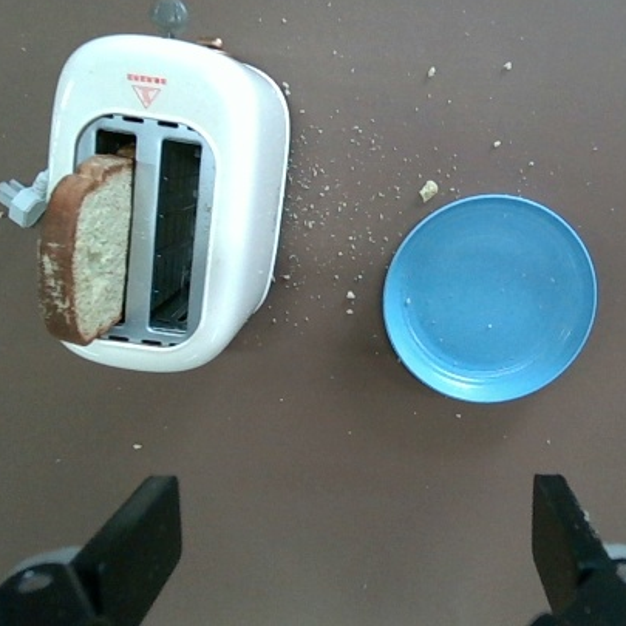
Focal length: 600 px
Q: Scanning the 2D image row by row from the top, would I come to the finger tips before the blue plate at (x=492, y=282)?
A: no
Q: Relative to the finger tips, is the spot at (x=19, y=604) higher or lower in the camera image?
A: lower
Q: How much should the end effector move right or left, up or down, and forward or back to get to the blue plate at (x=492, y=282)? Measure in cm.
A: right: 10.0 centimeters, up: 0.8 centimeters and forward: 40.3 centimeters
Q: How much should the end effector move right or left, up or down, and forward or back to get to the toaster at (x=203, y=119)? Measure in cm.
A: left: 11.0 centimeters, up: 13.2 centimeters and forward: 22.0 centimeters
